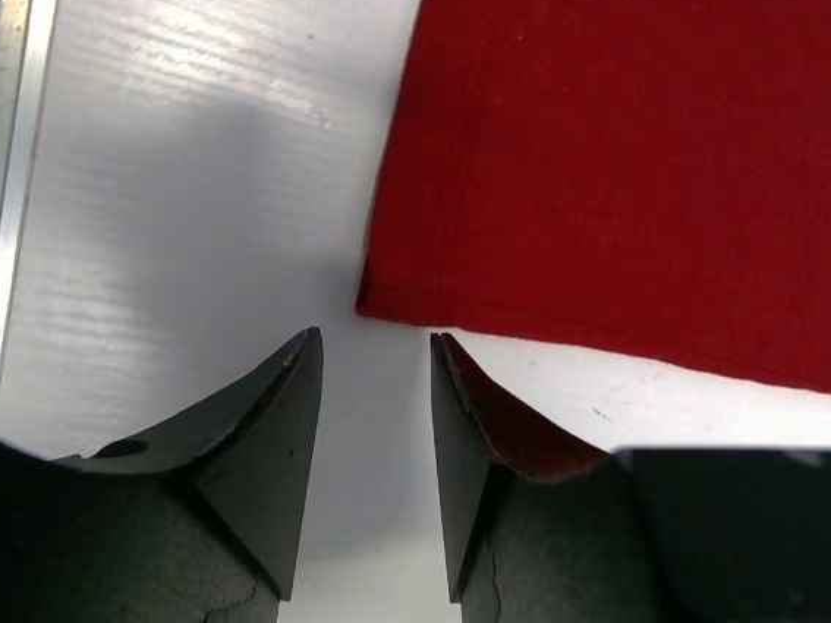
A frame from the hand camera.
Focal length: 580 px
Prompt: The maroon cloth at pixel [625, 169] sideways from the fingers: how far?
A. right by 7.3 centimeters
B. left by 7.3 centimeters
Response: A.

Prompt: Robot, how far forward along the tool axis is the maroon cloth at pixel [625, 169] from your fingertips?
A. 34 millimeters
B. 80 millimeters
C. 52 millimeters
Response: C.

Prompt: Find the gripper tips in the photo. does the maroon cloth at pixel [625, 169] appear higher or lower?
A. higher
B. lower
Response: A.

